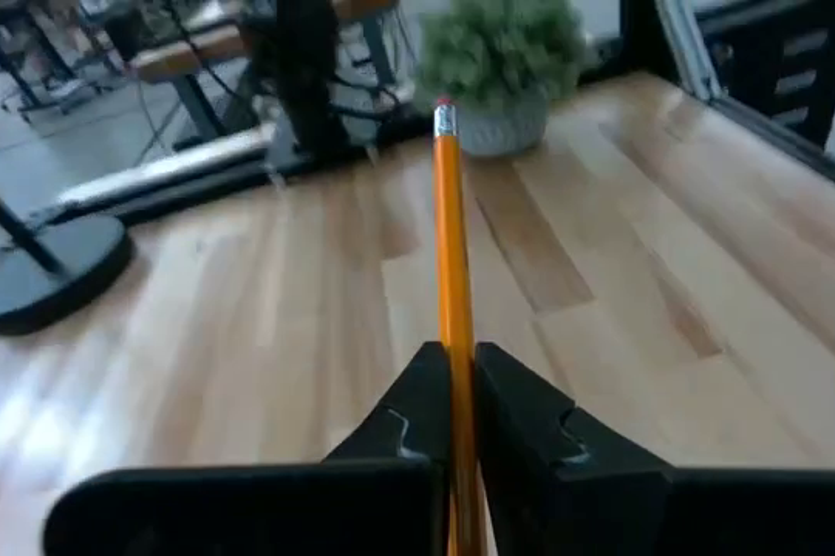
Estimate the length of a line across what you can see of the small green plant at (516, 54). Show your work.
Real size ≈ 13.5 cm
Edges: (422, 54), (585, 54)
Apparent size = 585 - 422 = 163 px
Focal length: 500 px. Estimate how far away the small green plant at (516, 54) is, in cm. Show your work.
Depth = focal length * real size / apparent size = 500 * 13.5 / 163 = 41.4 cm
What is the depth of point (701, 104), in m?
0.466
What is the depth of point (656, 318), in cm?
29.5
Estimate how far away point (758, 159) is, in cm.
38.1
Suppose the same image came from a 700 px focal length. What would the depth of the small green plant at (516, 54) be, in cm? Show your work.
Depth = focal length * real size / apparent size = 700 * 13.5 / 163 = 58.0 cm
